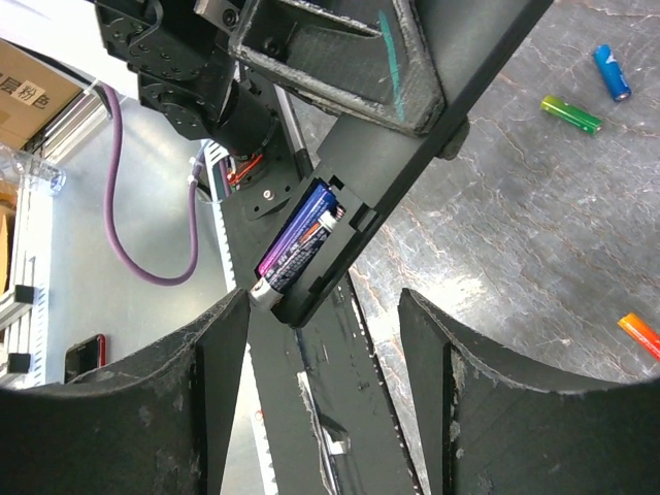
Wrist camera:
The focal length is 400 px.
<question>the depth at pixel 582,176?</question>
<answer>270 millimeters</answer>
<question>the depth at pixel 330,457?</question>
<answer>306 millimeters</answer>
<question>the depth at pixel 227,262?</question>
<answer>419 millimeters</answer>
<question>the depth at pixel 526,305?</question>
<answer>266 millimeters</answer>
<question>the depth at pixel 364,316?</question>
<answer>325 millimeters</answer>
